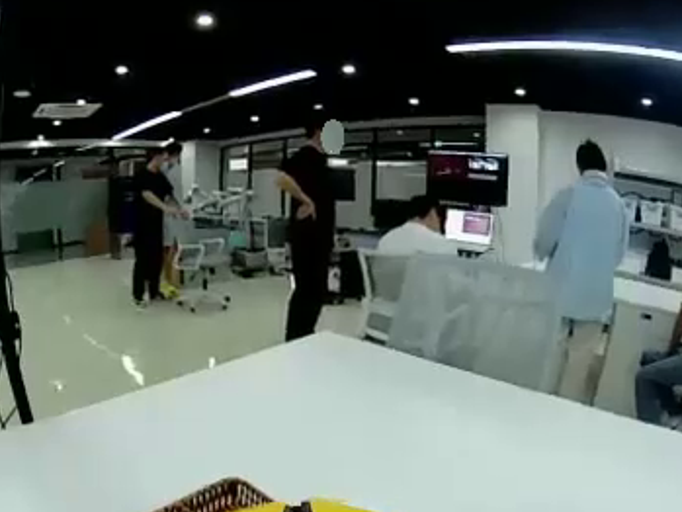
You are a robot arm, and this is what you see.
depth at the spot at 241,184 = 5898 mm
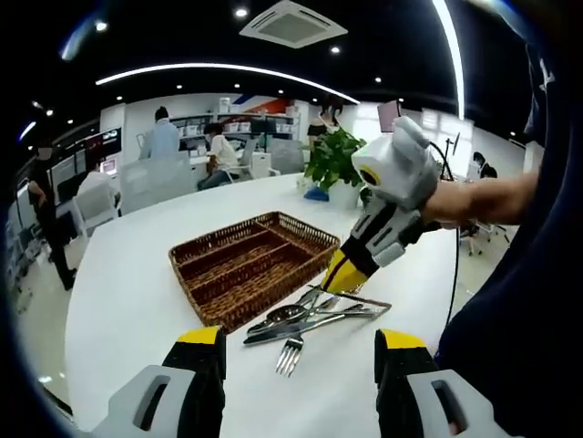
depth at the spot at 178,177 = 888 mm
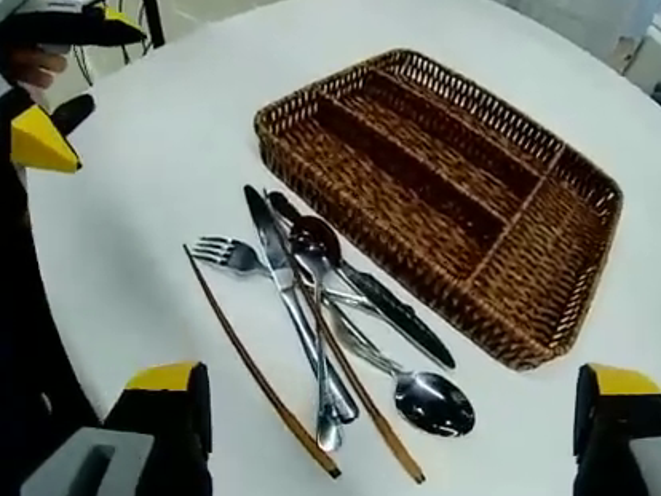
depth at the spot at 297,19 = 540 mm
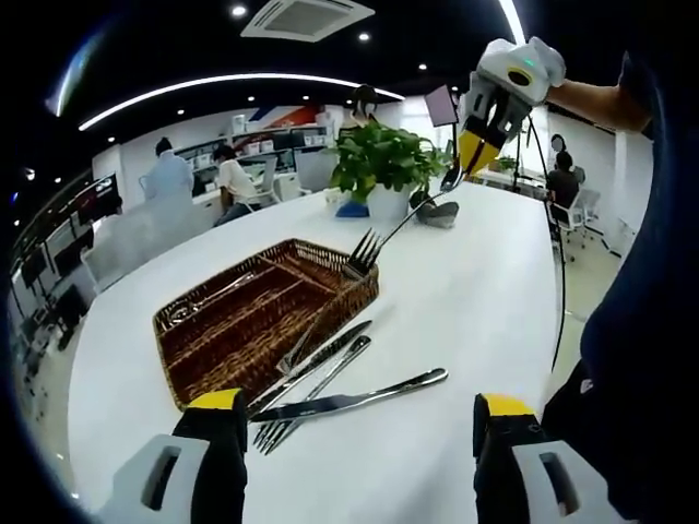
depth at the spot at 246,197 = 1905 mm
